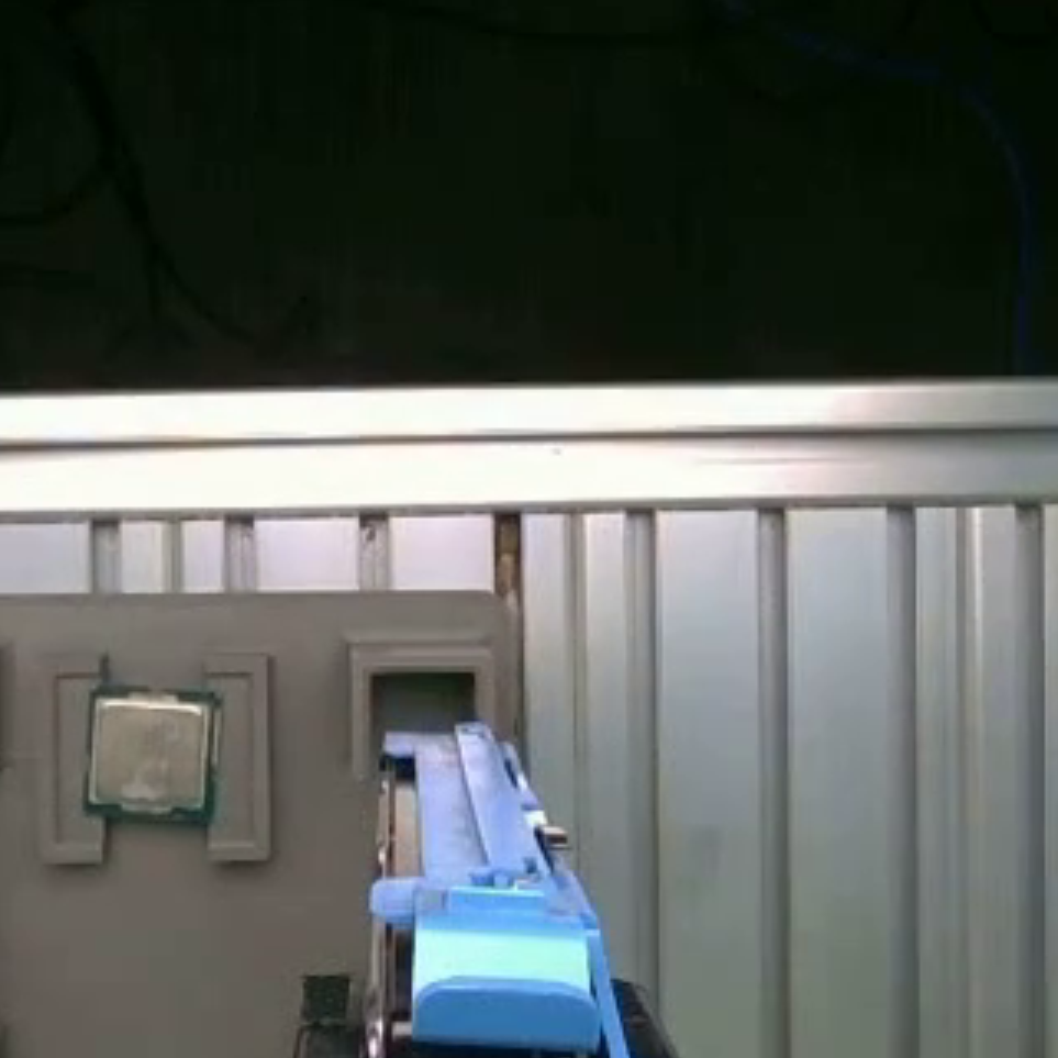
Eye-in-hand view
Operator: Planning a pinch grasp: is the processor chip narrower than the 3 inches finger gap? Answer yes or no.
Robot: Yes.
